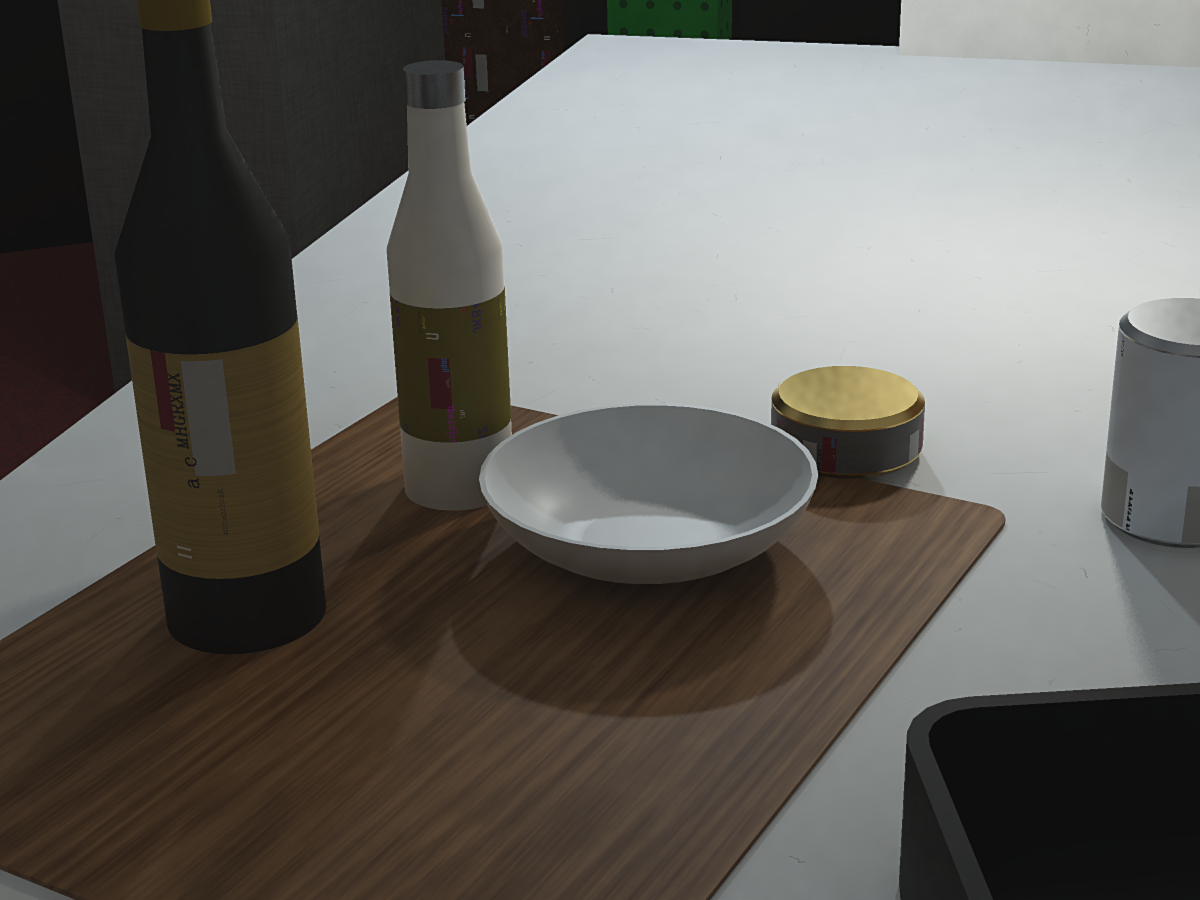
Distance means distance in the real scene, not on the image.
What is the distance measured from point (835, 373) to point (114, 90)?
1.890 m

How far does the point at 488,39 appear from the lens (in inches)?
136.59

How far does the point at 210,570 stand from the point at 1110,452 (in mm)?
454

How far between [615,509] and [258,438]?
0.226 m

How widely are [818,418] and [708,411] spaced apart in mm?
60

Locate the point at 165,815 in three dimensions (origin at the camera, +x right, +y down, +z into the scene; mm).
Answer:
(-175, 147, 749)

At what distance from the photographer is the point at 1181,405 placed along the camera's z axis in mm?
903

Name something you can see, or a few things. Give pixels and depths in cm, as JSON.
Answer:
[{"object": "bottle", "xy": [446, 302], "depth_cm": 94.1}]

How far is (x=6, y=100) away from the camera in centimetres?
354.4

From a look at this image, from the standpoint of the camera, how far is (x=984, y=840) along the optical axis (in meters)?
0.714

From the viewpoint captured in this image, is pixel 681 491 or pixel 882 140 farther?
pixel 882 140

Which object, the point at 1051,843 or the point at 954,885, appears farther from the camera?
the point at 1051,843

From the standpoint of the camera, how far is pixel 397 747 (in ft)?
2.588

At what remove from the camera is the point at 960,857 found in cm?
60.7

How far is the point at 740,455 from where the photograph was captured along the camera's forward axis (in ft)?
3.240

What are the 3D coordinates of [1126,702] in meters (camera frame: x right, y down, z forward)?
(0.196, 0.094, 0.692)

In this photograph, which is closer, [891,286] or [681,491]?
[681,491]

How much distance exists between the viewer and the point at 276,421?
826 millimetres
